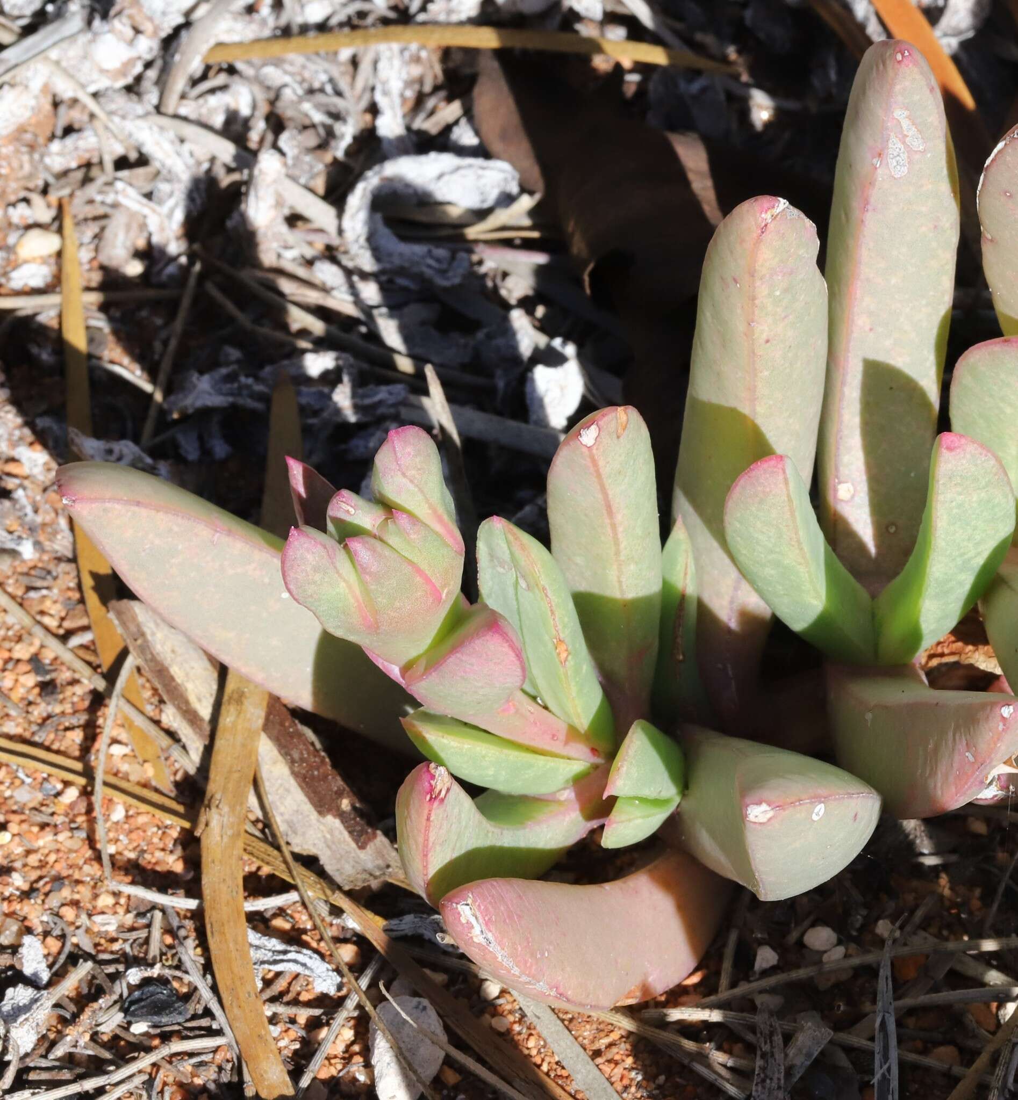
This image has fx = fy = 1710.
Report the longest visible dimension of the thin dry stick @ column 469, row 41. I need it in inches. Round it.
about 3 inches
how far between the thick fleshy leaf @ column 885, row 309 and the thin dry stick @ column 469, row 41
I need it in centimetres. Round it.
about 9 centimetres
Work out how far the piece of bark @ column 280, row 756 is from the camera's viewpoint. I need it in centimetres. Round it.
about 19 centimetres
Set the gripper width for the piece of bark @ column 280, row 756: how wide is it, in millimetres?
about 10 millimetres
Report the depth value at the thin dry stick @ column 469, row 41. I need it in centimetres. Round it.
about 24 centimetres
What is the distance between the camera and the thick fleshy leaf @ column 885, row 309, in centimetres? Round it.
about 17 centimetres
